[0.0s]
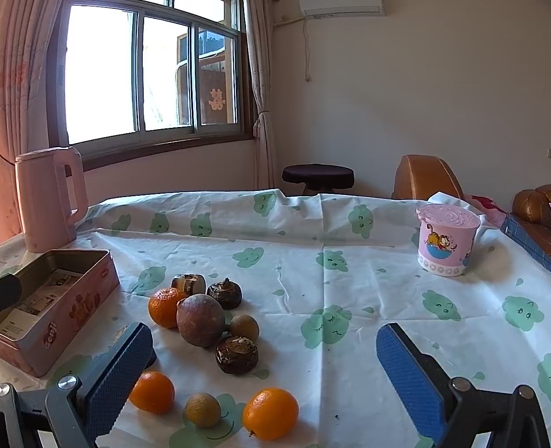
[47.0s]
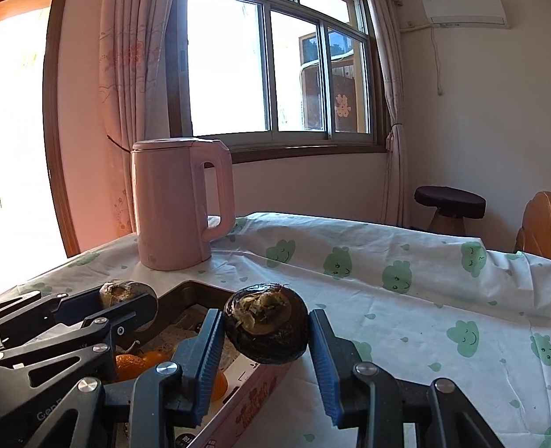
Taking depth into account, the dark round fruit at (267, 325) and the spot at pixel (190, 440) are 15 cm apart.
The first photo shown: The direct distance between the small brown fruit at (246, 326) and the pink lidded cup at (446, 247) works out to 29 cm.
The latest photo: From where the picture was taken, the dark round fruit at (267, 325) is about 10 cm away.
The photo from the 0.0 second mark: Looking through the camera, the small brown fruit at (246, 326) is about 23 cm away.
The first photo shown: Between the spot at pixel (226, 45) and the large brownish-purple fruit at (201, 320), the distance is 255 cm.
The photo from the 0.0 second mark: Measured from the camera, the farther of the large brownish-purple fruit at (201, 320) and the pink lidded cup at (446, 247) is the pink lidded cup.
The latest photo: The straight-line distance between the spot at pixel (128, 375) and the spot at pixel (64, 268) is 36 cm.
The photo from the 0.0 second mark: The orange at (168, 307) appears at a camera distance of 24 cm.
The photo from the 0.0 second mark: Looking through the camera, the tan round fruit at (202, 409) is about 15 cm away.
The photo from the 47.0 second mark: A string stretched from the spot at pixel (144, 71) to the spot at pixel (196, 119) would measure 41 cm.
